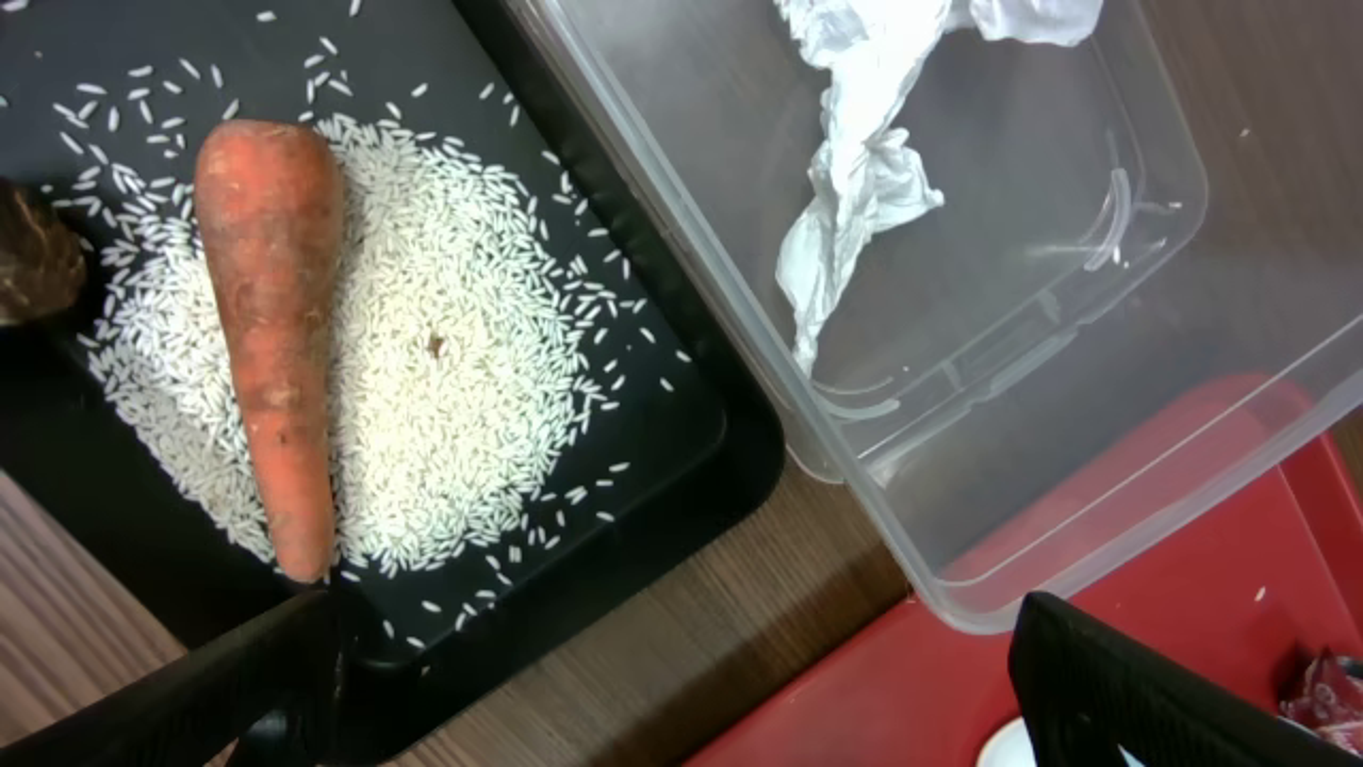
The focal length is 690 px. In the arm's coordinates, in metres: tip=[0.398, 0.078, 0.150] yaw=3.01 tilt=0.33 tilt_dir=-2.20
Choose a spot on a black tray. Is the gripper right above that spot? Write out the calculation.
Black tray: at (703, 461)
Where the gripper would land: (609, 404)
Gap right in the picture ≈ 0.035 m
Gap up in the picture ≈ -0.023 m
Picture right, in the arm's axes = (cos(yaw), sin(yaw)) = (cos(3.01), sin(3.01)) = (-0.991, 0.131)
Picture up, in the arm's axes = (-sin(yaw), cos(yaw)) = (-0.131, -0.991)
Move = gap right × picture right + gap up × picture up = 0.035 × (-0.991, 0.131) + (-0.023) × (-0.131, -0.991) = (-0.032, 0.027) m
Goal = tip + move = (0.398, 0.078) + (-0.032, 0.027) = (0.366, 0.105) m
Distance to move = √((-0.032)² + 0.027²) = 0.042 m
Lined up (within 0.02 m)? 0.042 ≥ 0.02, so no
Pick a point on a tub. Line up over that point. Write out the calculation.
Tub: at (1023, 384)
Where the gripper would land: (609, 404)
Gap right in the picture ≈ 0.163 m
Gap up in the picture ≈ 0.004 m
Picture right, in the arm's axes = (cos(yaw), sin(yaw)) = (cos(3.01), sin(3.01)) = (-0.991, 0.131)
Picture up, in the arm's axes = (-sin(yaw), cos(yaw)) = (-0.131, -0.991)
Move = gap right × picture right + gap up × picture up = 0.163 × (-0.991, 0.131) + 0.004 × (-0.131, -0.991) = (-0.162, 0.017) m
Goal = tip + move = (0.398, 0.078) + (-0.162, 0.017) = (0.236, 0.095) m
Distance to move = √((-0.162)² + 0.017²) = 0.163 m
Already lined up (within 0.02 m)? 0.163 ≥ 0.02, so no
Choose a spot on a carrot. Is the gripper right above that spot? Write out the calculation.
Carrot: at (280, 320)
Where the gripper would land: (609, 404)
Gap right in the picture ≈ -0.096 m
Gap up in the picture ≈ 0.033 m
Picture right, in the arm's axes = (cos(yaw), sin(yaw)) = (cos(3.01), sin(3.01)) = (-0.991, 0.131)
Picture up, in the arm's axes = (-sin(yaw), cos(yaw)) = (-0.131, -0.991)
Move = gap right × picture right + gap up × picture up = -0.096 × (-0.991, 0.131) + 0.033 × (-0.131, -0.991) = (0.091, -0.045) m
Goal = tip + move = (0.398, 0.078) + (0.091, -0.045) = (0.489, 0.033) m
Distance to move = √(0.091² + (-0.045)²) = 0.102 m
Lined up (within 0.02 m)? 0.102 ≥ 0.02, so no
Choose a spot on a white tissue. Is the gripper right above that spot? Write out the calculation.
White tissue: at (865, 148)
Where the gripper would land: (609, 404)
Gap right in the picture ≈ 0.073 m
Gap up in the picture ≈ 0.083 m
Picture right, in the arm's axes = (cos(yaw), sin(yaw)) = (cos(3.01), sin(3.01)) = (-0.991, 0.131)
Picture up, in the arm's axes = (-sin(yaw), cos(yaw)) = (-0.131, -0.991)
Move = gap right × picture right + gap up × picture up = 0.073 × (-0.991, 0.131) + 0.083 × (-0.131, -0.991) = (-0.083, -0.073) m
Goal = tip + move = (0.398, 0.078) + (-0.083, -0.073) = (0.315, 0.005) m
Distance to move = √((-0.083)² + (-0.073)²) = 0.111 m
Lined up (within 0.02 m)? 0.111 ≥ 0.02, so no
